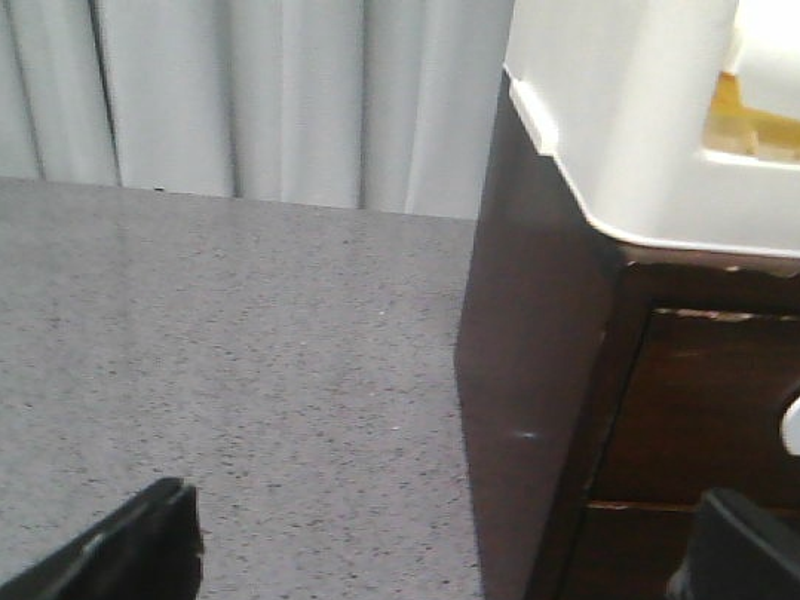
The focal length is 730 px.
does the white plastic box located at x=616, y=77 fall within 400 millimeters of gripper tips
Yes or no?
yes

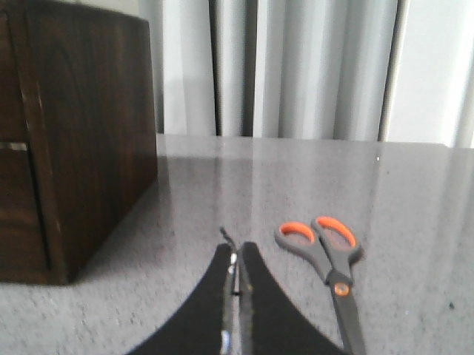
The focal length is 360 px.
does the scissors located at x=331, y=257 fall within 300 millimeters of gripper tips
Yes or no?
yes

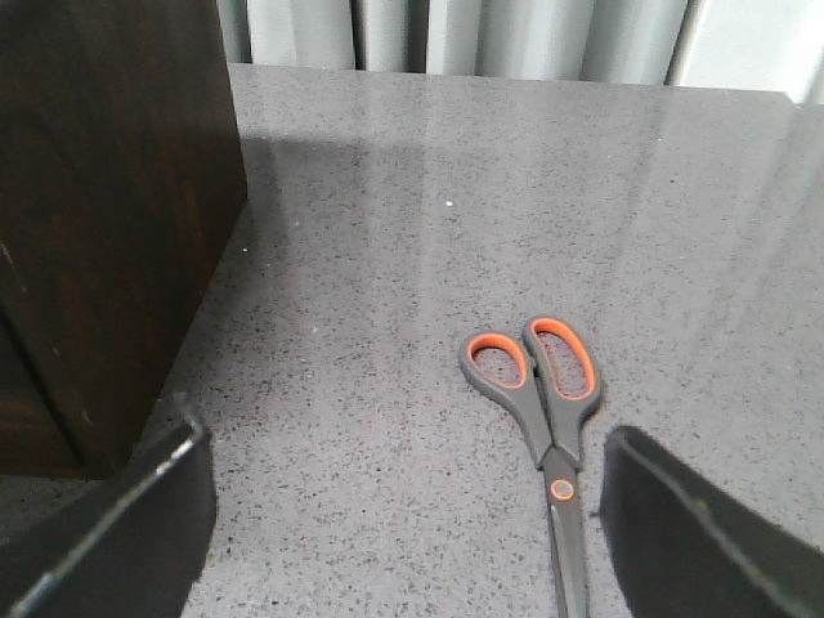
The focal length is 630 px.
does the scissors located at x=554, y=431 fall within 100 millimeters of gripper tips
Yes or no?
no

